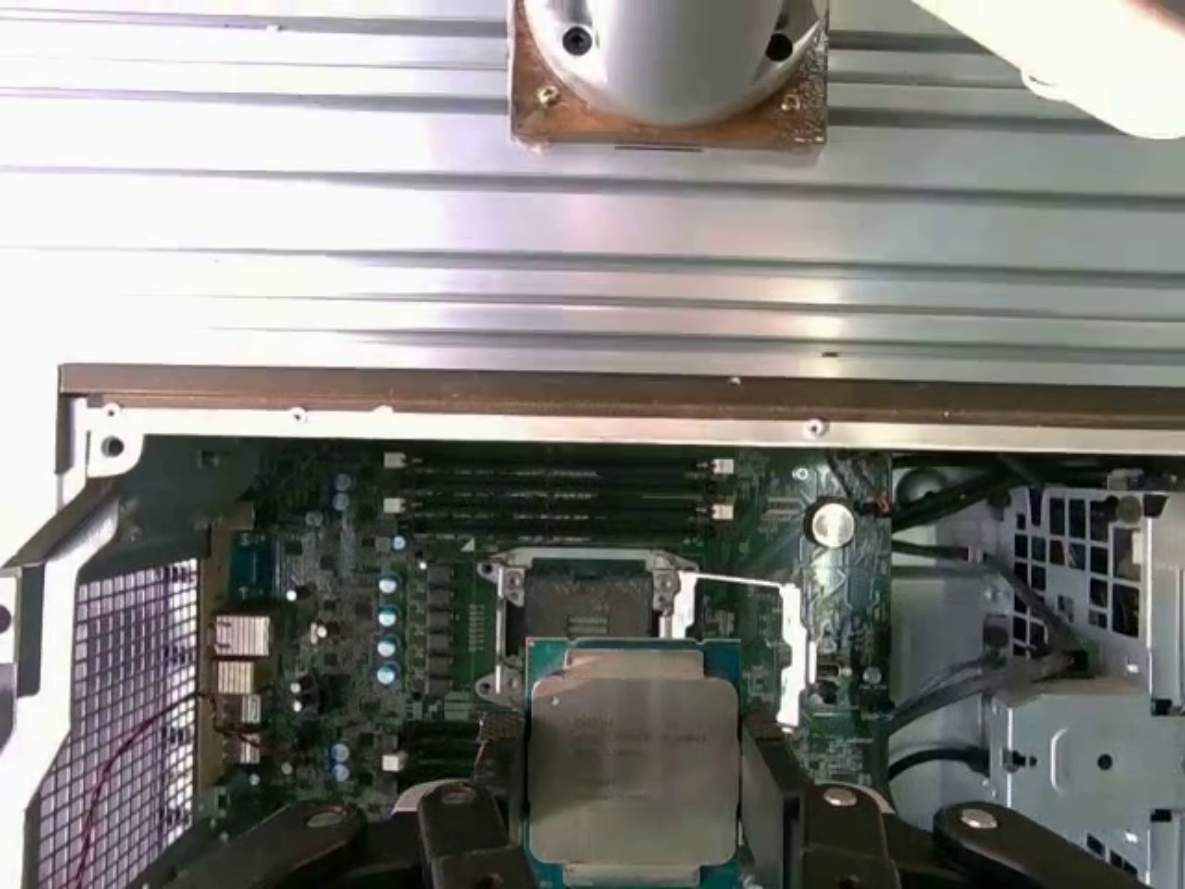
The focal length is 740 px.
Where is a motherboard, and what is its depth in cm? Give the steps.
Pixel: (400, 573)
Opposite edges: (217, 627), (888, 638)
Apparent span = sqrt((888 - 217)**2 + (638 - 627)**2) = 671 px
Actual span ~ 30.0 cm
Distance from the camera = focal length * actual span / apparent span = 740 * 30.0 / 671 = 33.1 cm
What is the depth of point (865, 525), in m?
0.347
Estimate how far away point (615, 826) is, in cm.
14.9
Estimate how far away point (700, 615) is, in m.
0.342
